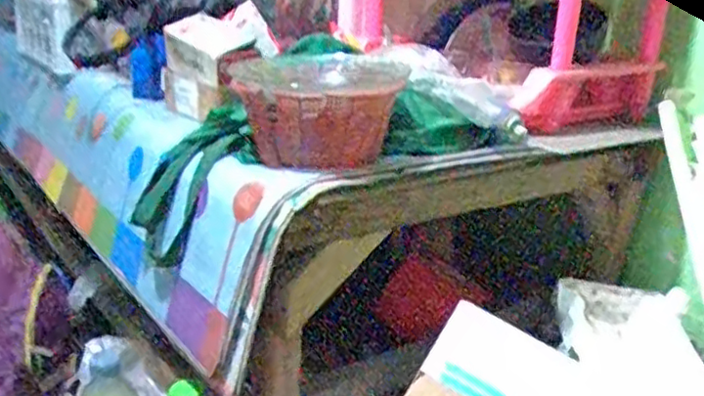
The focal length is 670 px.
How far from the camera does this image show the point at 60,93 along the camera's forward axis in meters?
1.231

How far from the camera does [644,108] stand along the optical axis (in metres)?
1.014

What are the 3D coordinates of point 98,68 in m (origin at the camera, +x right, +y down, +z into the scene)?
(-0.432, -0.220, 1.136)

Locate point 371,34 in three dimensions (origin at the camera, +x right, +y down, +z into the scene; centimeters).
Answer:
(3.5, -29.6, 120.7)

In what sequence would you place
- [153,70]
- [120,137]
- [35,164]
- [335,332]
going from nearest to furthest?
[335,332] < [120,137] < [153,70] < [35,164]

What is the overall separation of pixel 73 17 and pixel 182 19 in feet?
0.953

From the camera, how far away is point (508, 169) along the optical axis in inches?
35.00

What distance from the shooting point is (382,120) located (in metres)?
0.743

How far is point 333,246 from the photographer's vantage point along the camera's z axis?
0.743m

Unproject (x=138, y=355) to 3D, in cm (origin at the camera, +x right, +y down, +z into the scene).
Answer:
(-34.1, 25.2, 106.5)

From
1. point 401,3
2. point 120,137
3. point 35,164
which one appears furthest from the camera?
point 35,164

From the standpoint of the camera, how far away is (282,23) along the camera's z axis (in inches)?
48.94

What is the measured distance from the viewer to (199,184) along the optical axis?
824mm

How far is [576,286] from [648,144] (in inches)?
9.67

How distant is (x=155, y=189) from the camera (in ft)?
2.712

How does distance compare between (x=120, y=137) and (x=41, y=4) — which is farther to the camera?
(x=41, y=4)

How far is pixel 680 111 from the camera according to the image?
99.8cm

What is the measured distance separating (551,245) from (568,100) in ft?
0.732

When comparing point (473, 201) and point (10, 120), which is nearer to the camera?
point (473, 201)

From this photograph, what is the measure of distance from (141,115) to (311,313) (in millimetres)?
498

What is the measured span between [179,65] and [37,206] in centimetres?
43.0

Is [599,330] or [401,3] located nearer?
[599,330]

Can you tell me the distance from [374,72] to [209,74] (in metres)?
0.281
